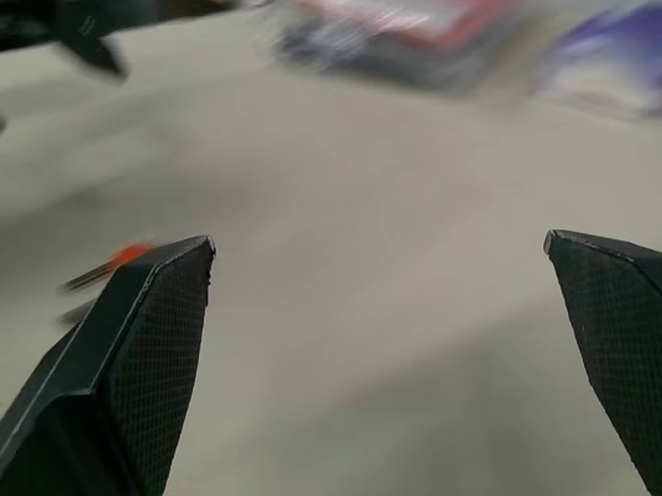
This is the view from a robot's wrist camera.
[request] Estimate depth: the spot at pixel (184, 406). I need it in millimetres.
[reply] Roughly 81 millimetres from the viewpoint.
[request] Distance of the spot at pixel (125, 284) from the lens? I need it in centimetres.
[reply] The camera is 7.3 centimetres from the spot at pixel (125, 284).
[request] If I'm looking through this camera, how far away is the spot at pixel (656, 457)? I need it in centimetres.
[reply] Its depth is about 7.0 centimetres.
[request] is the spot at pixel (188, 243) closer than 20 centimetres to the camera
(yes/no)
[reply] yes
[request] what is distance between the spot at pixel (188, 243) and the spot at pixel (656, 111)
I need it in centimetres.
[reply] Just about 44.7 centimetres.
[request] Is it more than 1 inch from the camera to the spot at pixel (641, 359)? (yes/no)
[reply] yes
